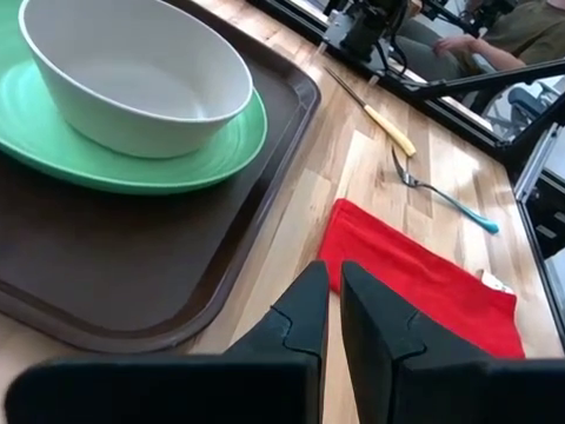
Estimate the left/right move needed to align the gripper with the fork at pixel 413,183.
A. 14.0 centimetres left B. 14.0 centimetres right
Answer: B. 14.0 centimetres right
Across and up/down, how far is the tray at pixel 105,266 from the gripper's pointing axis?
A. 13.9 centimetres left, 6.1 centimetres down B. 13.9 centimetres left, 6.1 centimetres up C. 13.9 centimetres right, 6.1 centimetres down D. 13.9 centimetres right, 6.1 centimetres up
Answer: A. 13.9 centimetres left, 6.1 centimetres down
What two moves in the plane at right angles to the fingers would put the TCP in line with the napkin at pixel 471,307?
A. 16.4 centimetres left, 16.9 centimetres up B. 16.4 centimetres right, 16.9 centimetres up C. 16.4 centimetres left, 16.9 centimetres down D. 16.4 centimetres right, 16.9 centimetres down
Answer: D. 16.4 centimetres right, 16.9 centimetres down
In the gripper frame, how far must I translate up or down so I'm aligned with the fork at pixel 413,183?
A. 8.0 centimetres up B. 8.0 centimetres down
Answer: B. 8.0 centimetres down
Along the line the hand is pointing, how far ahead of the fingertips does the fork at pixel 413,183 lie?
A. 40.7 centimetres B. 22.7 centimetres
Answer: A. 40.7 centimetres
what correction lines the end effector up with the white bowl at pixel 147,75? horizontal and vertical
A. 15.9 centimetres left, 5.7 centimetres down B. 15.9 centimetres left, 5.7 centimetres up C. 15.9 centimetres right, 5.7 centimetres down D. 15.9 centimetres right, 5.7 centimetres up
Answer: B. 15.9 centimetres left, 5.7 centimetres up
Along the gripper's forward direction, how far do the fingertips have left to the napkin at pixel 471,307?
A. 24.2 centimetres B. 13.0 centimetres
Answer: A. 24.2 centimetres
